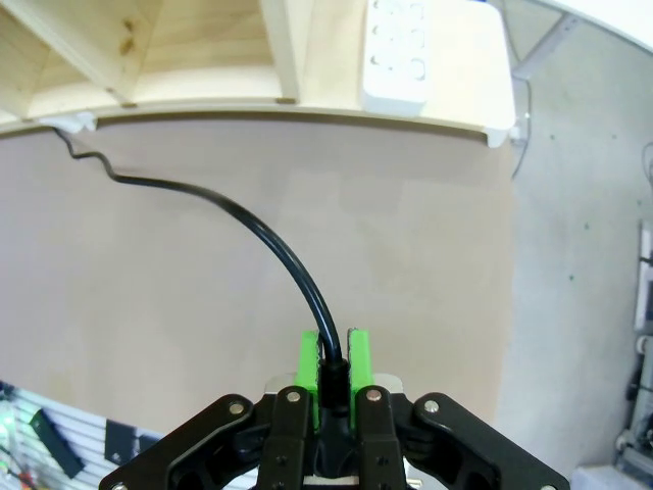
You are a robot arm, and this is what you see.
Is the surface at <148, 205> nearer to the camera than the surface at <547, 250>, or the other way round? Answer in a sentence.
Answer: Looking at the surface at <547, 250> and the surface at <148, 205>, what sits nearer the lens is the surface at <148, 205>.
Say how much deeper the surface at <84, 471> sits than the surface at <503, 149>. Report lengths in centimeters. Answer in a sentence.
Answer: The depth gap between the surface at <503, 149> and the farther surface at <84, 471> is 10.7 centimetres.
Measure how far the surface at <503, 149> and the surface at <148, 205> are from each other. Report lengths in centimeters. Answer in a sentence.
Answer: The estimated distance from the surface at <148, 205> to the surface at <503, 149> is 45.7 centimetres.
From the camera's point of view, which is nearer: the surface at <424, 415> or the surface at <27, 130>? Answer in a sentence.
Answer: When the surface at <424, 415> and the surface at <27, 130> are compared by distance to the camera, the closer is the surface at <424, 415>.
What distance is the surface at <161, 397> from the camera at? Report lengths in centimeters. Answer in a sentence.
Answer: In camera coordinates, the surface at <161, 397> has a depth of 40.7 centimetres.
Say how far the surface at <27, 130> is from the surface at <161, 397>. Report lengths in centimeters. Answer in a sentence.
Answer: The segment joining the surface at <27, 130> and the surface at <161, 397> has a length of 47.3 centimetres.
